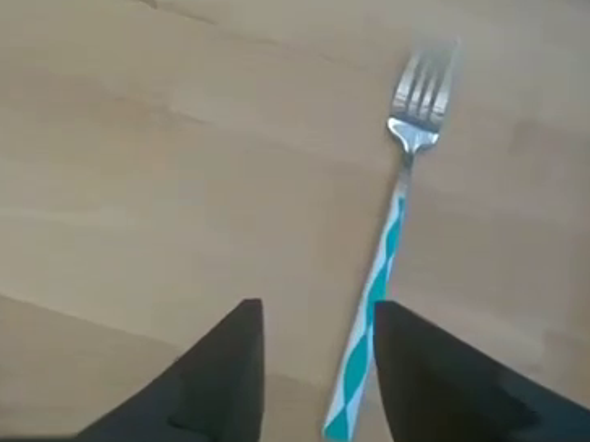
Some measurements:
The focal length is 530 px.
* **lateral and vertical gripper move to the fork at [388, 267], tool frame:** 1.4 inches right, 1.4 inches down
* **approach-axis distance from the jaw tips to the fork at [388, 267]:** 4.4 inches
